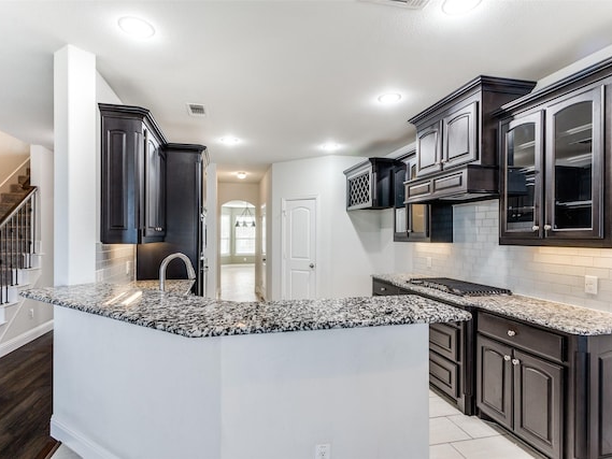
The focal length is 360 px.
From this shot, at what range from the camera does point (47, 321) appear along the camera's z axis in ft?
16.0

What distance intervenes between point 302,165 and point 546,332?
4247 millimetres

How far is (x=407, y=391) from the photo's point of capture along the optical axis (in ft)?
5.34

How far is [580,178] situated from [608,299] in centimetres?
79

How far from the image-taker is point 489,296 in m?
2.85

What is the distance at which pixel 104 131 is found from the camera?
255 centimetres

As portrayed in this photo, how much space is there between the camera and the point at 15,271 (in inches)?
165

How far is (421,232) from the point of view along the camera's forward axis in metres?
3.80

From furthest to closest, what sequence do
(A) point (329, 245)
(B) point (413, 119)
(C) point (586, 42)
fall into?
(A) point (329, 245)
(B) point (413, 119)
(C) point (586, 42)

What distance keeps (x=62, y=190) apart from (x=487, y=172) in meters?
2.92

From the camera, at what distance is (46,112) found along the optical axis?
366 centimetres

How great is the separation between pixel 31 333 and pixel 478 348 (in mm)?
5079

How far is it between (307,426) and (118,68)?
2.62 meters

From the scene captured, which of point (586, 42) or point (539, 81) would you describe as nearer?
point (586, 42)

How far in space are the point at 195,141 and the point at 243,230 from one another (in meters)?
10.4

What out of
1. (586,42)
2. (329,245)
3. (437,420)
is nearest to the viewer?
(586,42)

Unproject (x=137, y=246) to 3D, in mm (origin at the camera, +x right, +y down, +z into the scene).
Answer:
(-1791, 183, 3738)

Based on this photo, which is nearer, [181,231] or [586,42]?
[586,42]

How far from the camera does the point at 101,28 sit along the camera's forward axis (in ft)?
6.72

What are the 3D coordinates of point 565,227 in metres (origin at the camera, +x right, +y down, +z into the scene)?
(1.55, -0.01, 2.16)

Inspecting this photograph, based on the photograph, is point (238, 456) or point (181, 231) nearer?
point (238, 456)

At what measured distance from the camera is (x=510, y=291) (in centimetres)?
295

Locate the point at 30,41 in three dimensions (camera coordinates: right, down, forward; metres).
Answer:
(-1.73, -1.18, 2.20)
